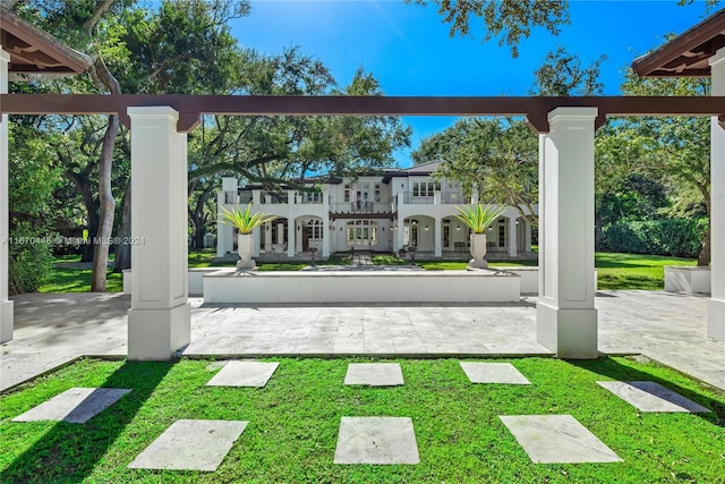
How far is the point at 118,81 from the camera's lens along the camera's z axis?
12.2m

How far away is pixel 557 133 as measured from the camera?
15.6 ft

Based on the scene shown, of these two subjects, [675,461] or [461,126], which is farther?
[461,126]

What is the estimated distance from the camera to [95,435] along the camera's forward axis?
2.90 m

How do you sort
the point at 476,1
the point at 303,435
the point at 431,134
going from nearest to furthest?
the point at 303,435, the point at 476,1, the point at 431,134

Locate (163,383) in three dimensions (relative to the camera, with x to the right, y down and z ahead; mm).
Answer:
(-2194, 1563, 3938)

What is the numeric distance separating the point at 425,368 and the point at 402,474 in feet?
6.61

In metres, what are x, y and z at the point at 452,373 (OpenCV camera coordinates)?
(1.07, 1.56, 4.24)

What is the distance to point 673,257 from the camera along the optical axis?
24719 mm

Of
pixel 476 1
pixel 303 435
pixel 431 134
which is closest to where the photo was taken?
pixel 303 435

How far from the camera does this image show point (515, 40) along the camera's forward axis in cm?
671

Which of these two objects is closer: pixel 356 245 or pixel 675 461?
pixel 675 461

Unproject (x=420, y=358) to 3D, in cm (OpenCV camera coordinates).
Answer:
(79, 157, 480)

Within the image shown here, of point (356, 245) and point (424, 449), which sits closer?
point (424, 449)

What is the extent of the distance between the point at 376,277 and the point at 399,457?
21.0 feet

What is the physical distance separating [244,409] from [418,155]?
1573 inches

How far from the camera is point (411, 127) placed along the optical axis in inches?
816

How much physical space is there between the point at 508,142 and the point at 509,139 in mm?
193

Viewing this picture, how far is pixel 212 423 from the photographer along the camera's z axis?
3098 millimetres

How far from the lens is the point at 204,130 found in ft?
67.6

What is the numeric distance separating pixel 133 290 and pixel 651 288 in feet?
46.6

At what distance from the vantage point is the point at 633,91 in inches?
455

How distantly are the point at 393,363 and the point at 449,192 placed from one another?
20851mm
